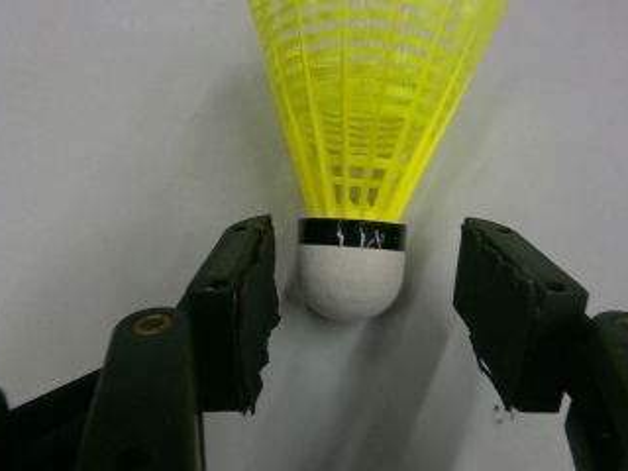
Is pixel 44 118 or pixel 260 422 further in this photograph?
pixel 44 118

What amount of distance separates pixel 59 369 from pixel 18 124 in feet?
0.255

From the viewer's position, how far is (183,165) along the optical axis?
5.06 inches

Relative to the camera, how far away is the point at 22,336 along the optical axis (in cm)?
11.4

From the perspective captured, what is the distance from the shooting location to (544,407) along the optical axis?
71 millimetres

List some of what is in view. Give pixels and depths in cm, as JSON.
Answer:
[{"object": "yellow shuttlecock", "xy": [364, 148], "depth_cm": 9.0}]

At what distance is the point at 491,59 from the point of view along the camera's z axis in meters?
0.137

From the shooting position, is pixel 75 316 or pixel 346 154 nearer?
pixel 346 154

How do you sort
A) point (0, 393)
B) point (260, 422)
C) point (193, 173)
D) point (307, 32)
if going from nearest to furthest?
point (0, 393), point (307, 32), point (260, 422), point (193, 173)

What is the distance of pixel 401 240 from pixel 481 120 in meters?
0.060

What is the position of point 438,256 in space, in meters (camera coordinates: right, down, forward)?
(0.035, 0.006, 0.117)

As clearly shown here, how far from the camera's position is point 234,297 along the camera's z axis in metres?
0.067

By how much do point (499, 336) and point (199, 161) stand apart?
0.095 meters

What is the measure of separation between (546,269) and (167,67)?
12.6cm

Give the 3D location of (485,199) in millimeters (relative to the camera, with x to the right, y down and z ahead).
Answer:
(50, -11, 122)

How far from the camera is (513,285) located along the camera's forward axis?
7.2cm

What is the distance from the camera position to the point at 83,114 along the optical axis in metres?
0.135

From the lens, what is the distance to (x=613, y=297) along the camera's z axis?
0.112m
